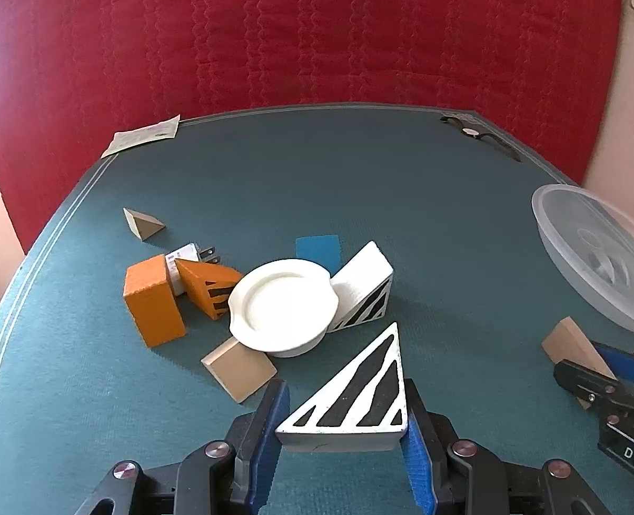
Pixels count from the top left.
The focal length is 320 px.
- what is distance of the point at (80, 241) to the camera
I need it in inches. Number only.
= 10.9
- From the camera, how far is the point at (80, 389) in inches? Number only.
= 6.1
- Quick one: depth of the point at (462, 280) in inches? Number only.
= 8.7
